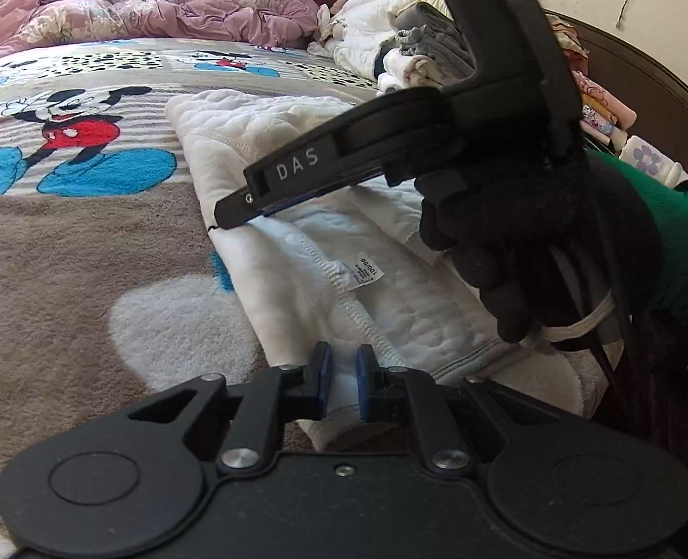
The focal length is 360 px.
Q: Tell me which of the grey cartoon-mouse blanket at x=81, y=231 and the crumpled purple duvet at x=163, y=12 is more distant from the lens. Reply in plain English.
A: The crumpled purple duvet is more distant.
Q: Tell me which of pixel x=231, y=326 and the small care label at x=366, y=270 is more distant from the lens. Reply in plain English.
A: The small care label at x=366, y=270 is more distant.
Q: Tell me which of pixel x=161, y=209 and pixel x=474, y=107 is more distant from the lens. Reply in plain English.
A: Pixel x=161, y=209 is more distant.
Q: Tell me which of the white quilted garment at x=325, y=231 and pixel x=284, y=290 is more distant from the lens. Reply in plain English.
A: The white quilted garment at x=325, y=231 is more distant.
